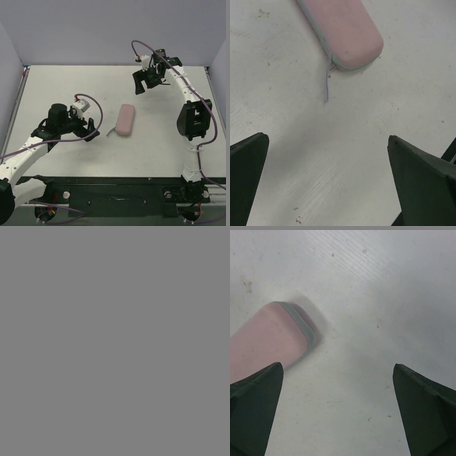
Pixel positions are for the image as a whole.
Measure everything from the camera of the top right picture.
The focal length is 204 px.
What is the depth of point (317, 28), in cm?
27.2
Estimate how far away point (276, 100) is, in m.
0.27
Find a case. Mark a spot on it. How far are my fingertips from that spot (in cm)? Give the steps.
Where the fingertips would meet: pixel (326, 138), depth ≈ 14.9 cm
Case: pixel (343, 28), depth ≈ 26.1 cm
Ahead = object depth − fingertip depth = 26.1 − 14.9 = 11.2 cm
Right of the fingertips ≈ 1.7 cm
Down from the fingertips ≈ -12.9 cm
Distance = √(ahead² + right² + down²) = √(11.2² + 1.7² + (-12.9)²) = 17.2 cm
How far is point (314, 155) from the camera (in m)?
0.28
